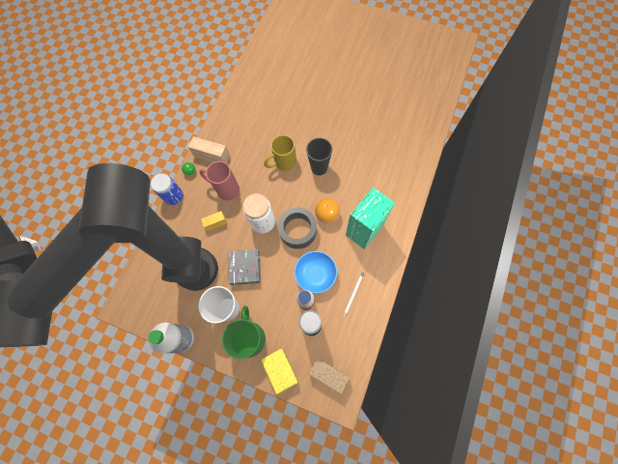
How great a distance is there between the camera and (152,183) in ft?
3.230

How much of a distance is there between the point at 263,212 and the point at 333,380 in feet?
1.463

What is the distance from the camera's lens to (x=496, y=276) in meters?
0.634

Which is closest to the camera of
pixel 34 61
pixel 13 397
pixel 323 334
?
pixel 323 334

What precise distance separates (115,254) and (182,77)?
3.575ft

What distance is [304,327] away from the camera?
0.819 m

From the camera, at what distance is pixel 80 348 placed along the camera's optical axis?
165.4 centimetres

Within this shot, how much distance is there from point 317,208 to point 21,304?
2.182ft

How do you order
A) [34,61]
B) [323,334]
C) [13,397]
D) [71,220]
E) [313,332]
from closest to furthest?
[71,220] < [313,332] < [323,334] < [13,397] < [34,61]

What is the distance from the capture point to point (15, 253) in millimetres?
649

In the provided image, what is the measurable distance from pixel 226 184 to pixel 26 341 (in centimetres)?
56.1

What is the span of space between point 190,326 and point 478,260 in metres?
0.726

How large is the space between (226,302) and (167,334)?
18.5 centimetres

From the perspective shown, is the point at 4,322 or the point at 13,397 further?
the point at 13,397

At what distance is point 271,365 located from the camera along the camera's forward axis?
34.97 inches

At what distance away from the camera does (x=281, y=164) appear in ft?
3.479

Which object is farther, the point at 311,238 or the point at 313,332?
the point at 311,238

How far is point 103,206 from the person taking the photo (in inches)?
19.93

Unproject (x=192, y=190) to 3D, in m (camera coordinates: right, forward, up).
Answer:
(-0.350, 1.081, 0.123)

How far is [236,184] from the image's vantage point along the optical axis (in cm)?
103.3

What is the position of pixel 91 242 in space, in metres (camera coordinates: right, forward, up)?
(-0.323, 0.534, -0.015)

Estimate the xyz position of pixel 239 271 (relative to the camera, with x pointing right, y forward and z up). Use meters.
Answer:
(-0.186, 0.971, -0.106)

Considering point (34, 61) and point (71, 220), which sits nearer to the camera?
point (71, 220)
